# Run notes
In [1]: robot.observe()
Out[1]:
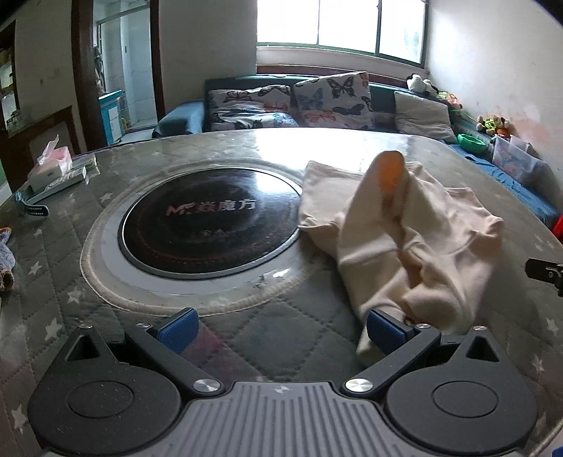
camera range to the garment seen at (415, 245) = 21.7 centimeters
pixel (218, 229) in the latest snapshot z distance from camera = 27.9 centimeters
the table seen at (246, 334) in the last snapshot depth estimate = 18.1 centimeters
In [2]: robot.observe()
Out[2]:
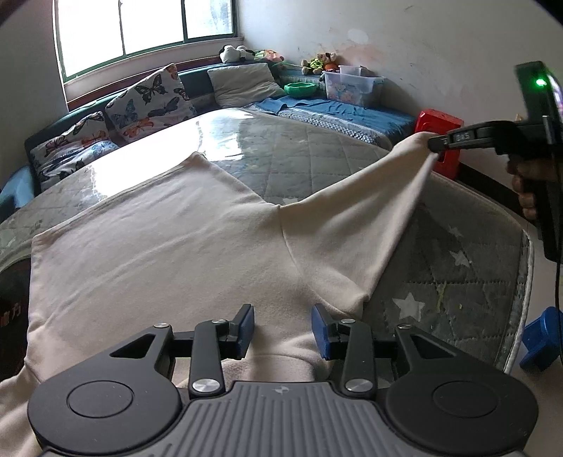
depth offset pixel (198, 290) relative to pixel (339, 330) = 7.6 centimeters
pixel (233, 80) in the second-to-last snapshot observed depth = 165.7 centimeters
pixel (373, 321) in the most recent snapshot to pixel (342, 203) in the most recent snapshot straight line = 11.1 centimeters
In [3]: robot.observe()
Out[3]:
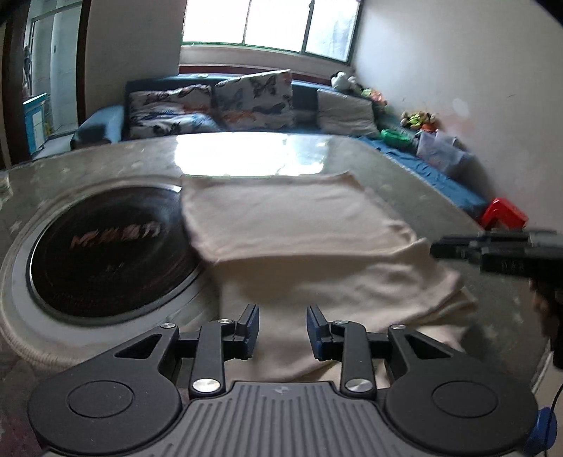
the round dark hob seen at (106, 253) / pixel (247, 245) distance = 15.3 centimeters
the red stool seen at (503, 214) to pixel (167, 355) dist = 183.7 centimeters
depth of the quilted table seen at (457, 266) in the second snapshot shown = 19.8 centimeters
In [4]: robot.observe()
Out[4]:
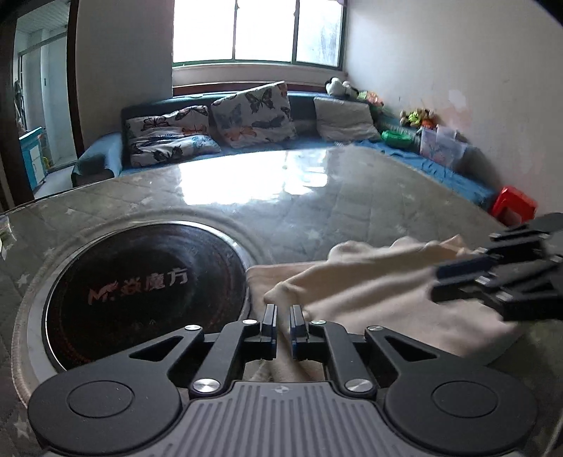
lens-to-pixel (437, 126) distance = 164.4 centimeters
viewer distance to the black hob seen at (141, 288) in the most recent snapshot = 23.1 centimeters
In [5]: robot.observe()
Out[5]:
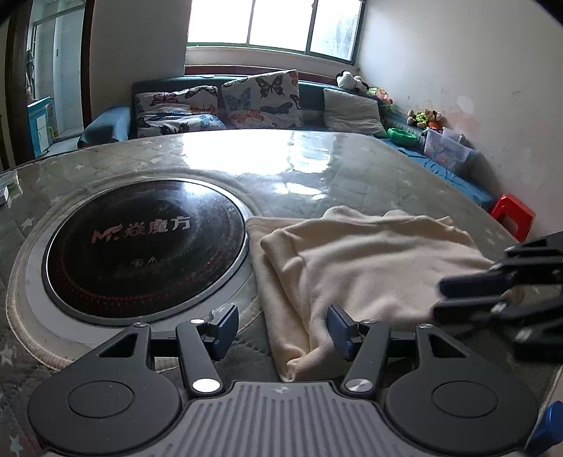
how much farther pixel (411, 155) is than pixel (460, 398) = 169.3 centimeters
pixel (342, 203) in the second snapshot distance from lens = 22.9 centimeters
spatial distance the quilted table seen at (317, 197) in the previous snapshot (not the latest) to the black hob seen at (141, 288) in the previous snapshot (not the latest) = 28.3 centimeters
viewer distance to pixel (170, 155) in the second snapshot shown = 39.5 centimeters
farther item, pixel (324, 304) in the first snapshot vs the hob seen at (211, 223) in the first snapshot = the hob seen at (211, 223) in the first snapshot
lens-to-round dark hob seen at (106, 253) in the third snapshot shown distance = 22.9 centimeters
